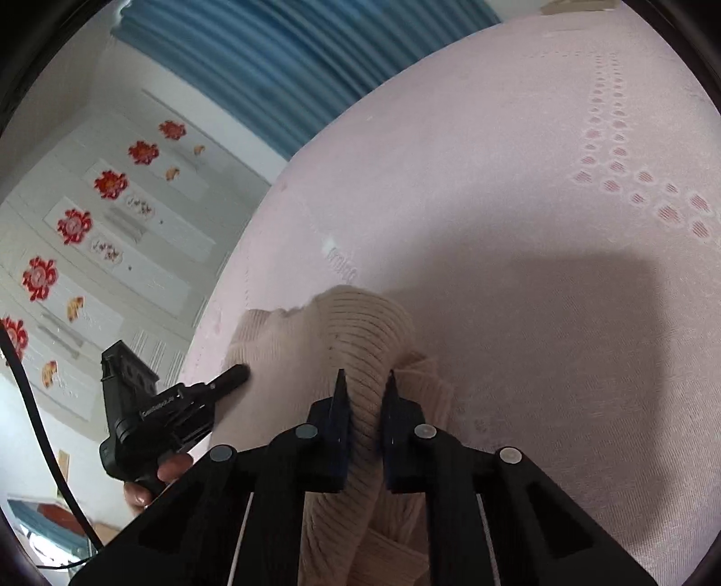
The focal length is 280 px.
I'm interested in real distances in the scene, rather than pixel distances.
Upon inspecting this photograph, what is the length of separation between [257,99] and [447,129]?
6.201 feet

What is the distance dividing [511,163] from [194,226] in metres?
1.898

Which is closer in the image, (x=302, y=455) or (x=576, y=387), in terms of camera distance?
(x=302, y=455)

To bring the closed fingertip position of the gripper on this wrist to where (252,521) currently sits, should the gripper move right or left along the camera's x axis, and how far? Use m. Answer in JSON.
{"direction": "left", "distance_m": 0.026}

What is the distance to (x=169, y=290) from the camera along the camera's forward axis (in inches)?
52.50

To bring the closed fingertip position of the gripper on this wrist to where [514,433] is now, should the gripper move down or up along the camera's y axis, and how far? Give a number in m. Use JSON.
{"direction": "down", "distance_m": 0.025}

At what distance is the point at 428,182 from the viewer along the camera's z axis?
0.902 feet

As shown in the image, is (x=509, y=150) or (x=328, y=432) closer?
(x=328, y=432)

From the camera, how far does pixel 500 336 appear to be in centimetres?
14.4

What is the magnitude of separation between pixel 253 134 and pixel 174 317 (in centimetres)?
150.6

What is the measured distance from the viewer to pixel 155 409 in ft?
0.483

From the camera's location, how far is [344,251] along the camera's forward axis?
32.1 centimetres

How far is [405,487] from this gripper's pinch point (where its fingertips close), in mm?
66

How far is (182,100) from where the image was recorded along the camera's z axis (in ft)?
4.603

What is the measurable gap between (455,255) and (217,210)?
2.016 m

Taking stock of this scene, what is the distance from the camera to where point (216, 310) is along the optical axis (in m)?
0.679

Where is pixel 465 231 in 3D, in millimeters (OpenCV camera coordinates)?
(79, -60, 204)

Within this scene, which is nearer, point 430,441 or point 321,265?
point 430,441

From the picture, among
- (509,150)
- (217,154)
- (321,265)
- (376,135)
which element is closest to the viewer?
(509,150)

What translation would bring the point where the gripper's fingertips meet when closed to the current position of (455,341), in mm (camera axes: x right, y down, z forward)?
(53, -16, 32)

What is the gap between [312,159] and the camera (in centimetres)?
82.4

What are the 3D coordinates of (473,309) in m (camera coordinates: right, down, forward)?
(0.067, 0.001, 0.165)

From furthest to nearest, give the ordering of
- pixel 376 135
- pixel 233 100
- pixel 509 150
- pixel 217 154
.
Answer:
pixel 217 154, pixel 233 100, pixel 376 135, pixel 509 150

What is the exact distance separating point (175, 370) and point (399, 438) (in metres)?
1.602

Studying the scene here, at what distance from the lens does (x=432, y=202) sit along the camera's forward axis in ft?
0.828

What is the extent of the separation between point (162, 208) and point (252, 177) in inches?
35.21

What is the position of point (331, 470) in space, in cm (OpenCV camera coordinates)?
(-0.9, 4.5, 6.7)
